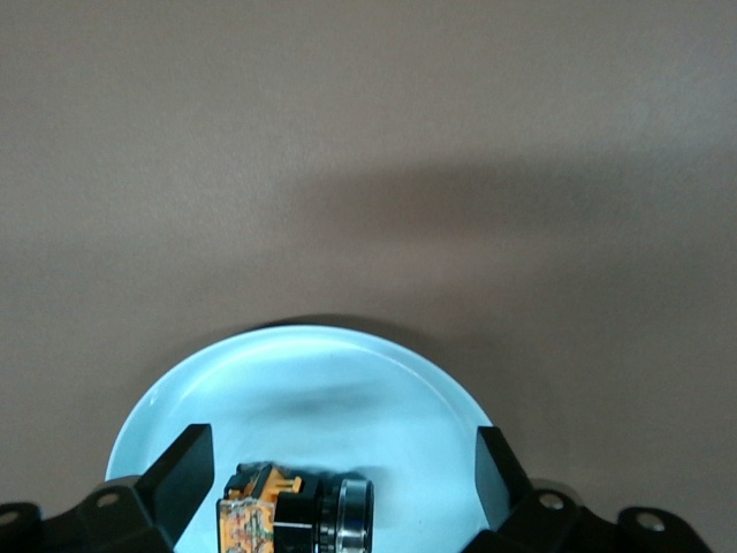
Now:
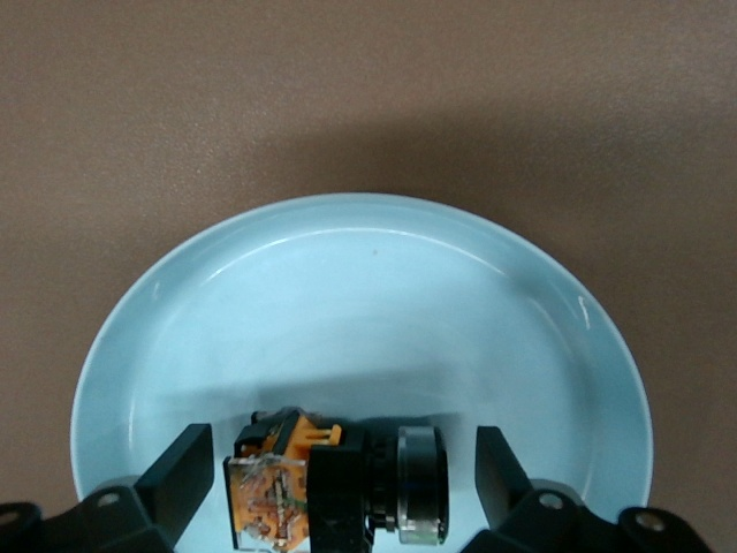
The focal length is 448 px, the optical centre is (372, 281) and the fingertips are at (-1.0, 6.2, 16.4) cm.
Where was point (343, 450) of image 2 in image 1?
[301, 497]
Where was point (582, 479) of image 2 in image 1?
[470, 525]
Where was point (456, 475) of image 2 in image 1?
[380, 516]
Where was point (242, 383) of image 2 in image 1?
[231, 442]
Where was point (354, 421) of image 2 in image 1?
[311, 473]
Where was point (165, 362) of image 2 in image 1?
[175, 425]
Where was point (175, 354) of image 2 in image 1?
[183, 418]
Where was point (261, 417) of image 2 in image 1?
[244, 468]
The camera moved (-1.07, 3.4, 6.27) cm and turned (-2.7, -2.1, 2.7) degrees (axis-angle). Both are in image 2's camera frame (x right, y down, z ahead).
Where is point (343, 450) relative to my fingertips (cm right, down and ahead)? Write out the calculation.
Same point in image 1: (301, 497)
Lens distortion: small
Corrected for the turn = (301, 497) rotated by (2.7, 2.1, -2.7) degrees = (329, 473)
Shift in y = 473 - 450 = 23 px
Pixels from centre = 473 - 281 = 192 px
Depth = (focal length × move down - pixels from centre × move ahead) / shift = (448 × 3.4 - 192 × 6.27) / 23 = (1523.2 - 1203.84) / 23 = 319.36 / 23 = 13.9 cm
Right of the camera = (x - centre x) × depth / focal length = (343 - 372) × 13.9 / 448 = -0.9 cm
Down from the camera = (y - centre y) × depth / focal length = (450 - 281) × 13.9 / 448 = 5.2 cm
Offset = (right, down, depth) - fingertips = (-0.9, 5.2, 13.9) - (-1.0, 6.2, 16.4) = (0.1, -1.0, -2.5) cm
Between the fingers? maybe
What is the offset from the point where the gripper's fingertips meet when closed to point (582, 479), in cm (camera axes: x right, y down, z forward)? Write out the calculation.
Same point in image 1: (470, 525)
Lens distortion: small
Corrected for the turn = (470, 525) rotated by (2.7, 2.1, -2.7) degrees = (496, 495)
Shift in x = 496 - 582 = -86 px
Pixels from centre = 496 - 372 = 124 px
Depth = (focal length × move right - pixels from centre × move ahead) / shift = (448 × (-1.07) - 124 × 6.27) / (-86) = (-479.36 - 777.48) / (-86) = -1256.84 / (-86) = 14.6 cm
Right of the camera = (x - centre x) × depth / focal length = (582 - 372) × 14.6 / 448 = 6.8 cm
Down from the camera = (y - centre y) × depth / focal length = (479 - 281) × 14.6 / 448 = 6.5 cm
Offset = (right, down, depth) - fingertips = (6.8, 6.5, 14.6) - (-1.0, 6.2, 16.4) = (7.8, 0.3, -1.8) cm
Between the fingers? no
